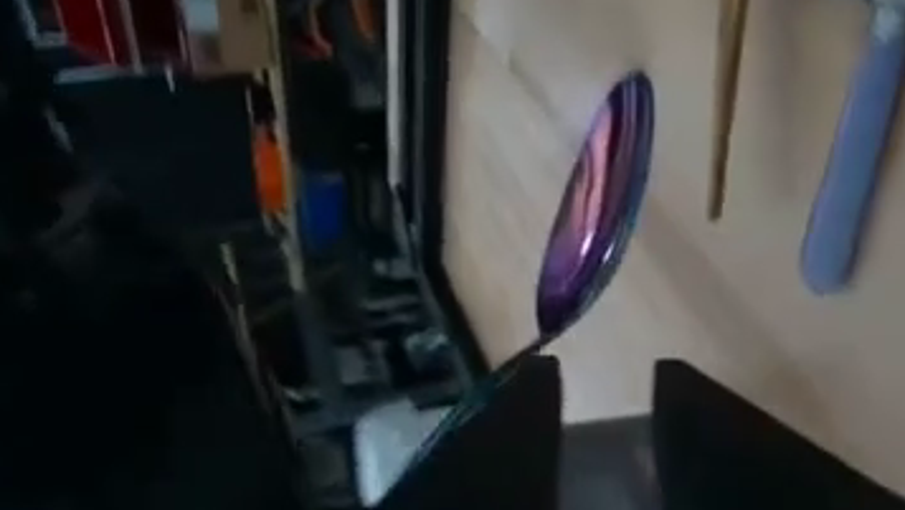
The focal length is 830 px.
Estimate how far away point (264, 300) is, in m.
4.21
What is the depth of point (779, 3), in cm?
27.1
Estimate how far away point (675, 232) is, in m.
0.35
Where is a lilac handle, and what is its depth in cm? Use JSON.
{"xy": [875, 87], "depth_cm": 22.8}
